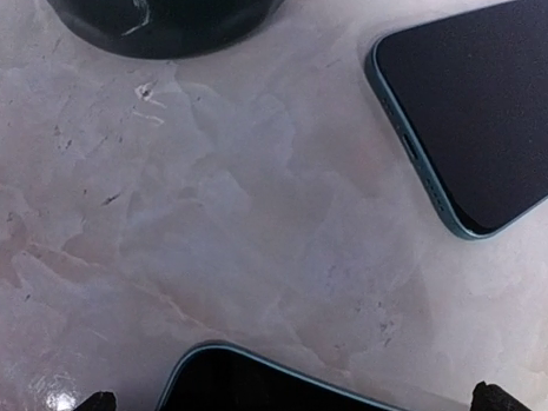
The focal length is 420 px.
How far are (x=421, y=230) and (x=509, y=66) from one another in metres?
0.068

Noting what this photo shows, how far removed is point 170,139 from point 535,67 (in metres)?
0.128

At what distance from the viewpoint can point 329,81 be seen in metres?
0.121

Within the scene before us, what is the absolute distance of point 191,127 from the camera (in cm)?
11.3

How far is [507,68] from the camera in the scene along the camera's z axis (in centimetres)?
12.3

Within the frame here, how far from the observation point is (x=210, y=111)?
0.375ft

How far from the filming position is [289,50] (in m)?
0.121

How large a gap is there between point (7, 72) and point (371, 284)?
0.128m

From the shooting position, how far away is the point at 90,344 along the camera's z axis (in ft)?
0.326

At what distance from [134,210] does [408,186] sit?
0.078 meters

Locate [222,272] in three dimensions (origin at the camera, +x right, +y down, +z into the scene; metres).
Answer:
(-0.014, 0.018, 0.108)

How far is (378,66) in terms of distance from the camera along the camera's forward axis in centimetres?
11.7

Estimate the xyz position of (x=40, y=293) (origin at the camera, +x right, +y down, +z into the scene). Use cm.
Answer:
(-6.3, 2.4, 9.9)

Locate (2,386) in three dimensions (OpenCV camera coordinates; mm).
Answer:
(-77, 51, 93)

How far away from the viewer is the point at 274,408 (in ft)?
0.324

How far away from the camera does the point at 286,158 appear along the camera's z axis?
0.115m

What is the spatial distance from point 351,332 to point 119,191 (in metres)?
0.074

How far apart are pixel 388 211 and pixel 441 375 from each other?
0.174 ft
